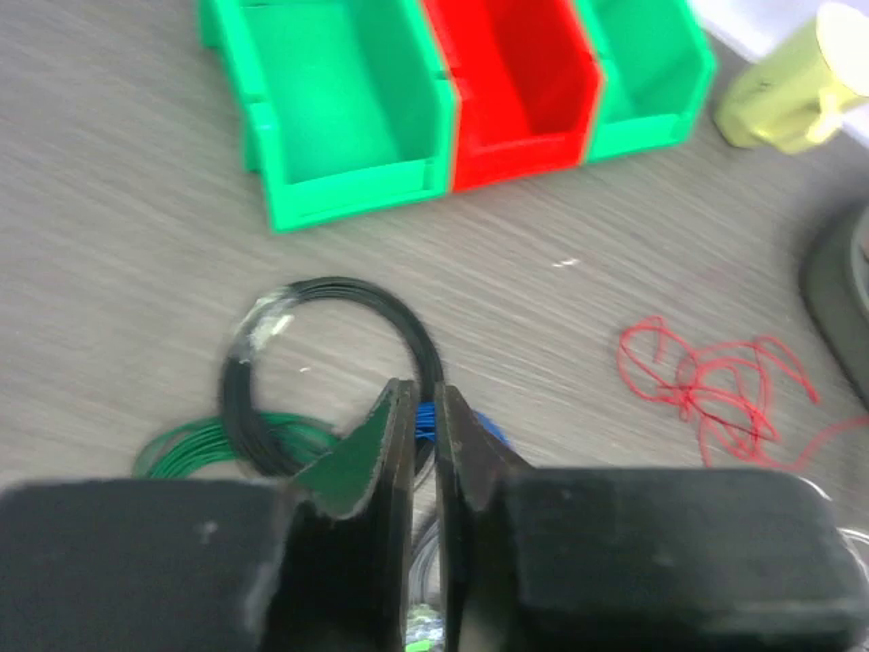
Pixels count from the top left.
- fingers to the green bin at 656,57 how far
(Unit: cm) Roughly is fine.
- That's about 43 centimetres.
